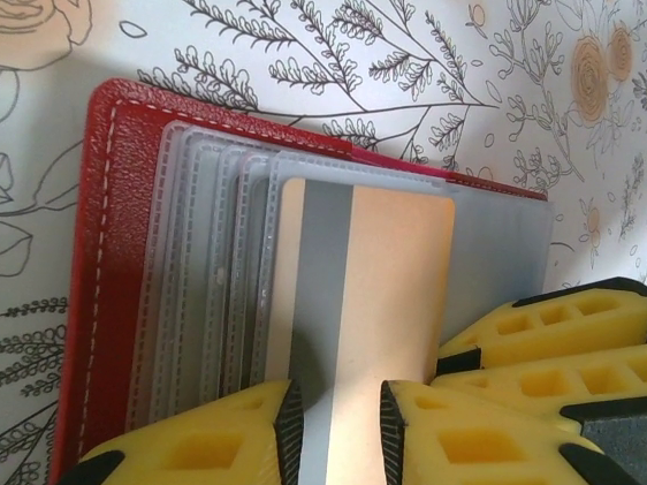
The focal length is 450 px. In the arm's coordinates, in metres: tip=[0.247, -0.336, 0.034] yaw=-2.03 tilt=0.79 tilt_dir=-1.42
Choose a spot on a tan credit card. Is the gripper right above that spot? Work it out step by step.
Tan credit card: pixel (386, 294)
Spot straight below the gripper: (317, 389)
Offset right in the image ≈ 0.020 m
Offset up in the image ≈ 0.019 m
Image right, in the arm's axes = (cos(yaw), sin(yaw)) = (cos(-2.03), sin(-2.03)) = (-0.443, -0.896)
Image up, in the arm's axes = (-sin(yaw), cos(yaw)) = (0.896, -0.443)
Move = offset right × image right + offset up × image up = 0.020 × (-0.443, -0.896) + 0.019 × (0.896, -0.443) = (0.008, -0.026) m
Goal = tip + move = (0.247, -0.336) + (0.008, -0.026) = (0.255, -0.362) m
Length of the move = √(0.008² + (-0.026)²) = 0.027 m
Lined up (within 0.02 m)? 0.027 ≥ 0.02, so no
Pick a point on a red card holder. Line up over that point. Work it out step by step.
Red card holder: pixel (116, 247)
Spot straight below the gripper: (317, 389)
Offset right in the image ≈ -0.040 m
Offset up in the image ≈ 0.034 m
Image right, in the arm's axes = (cos(yaw), sin(yaw)) = (cos(-2.03), sin(-2.03)) = (-0.443, -0.896)
Image up, in the arm's axes = (-sin(yaw), cos(yaw)) = (0.896, -0.443)
Move = offset right × image right + offset up × image up = -0.040 × (-0.443, -0.896) + 0.034 × (0.896, -0.443) = (0.048, 0.021) m
Goal = tip + move = (0.247, -0.336) + (0.048, 0.021) = (0.295, -0.315) m
Length of the move = √(0.048² + 0.021²) = 0.052 m
Already lined up (within 0.02 m)? 0.052 ≥ 0.02, so no
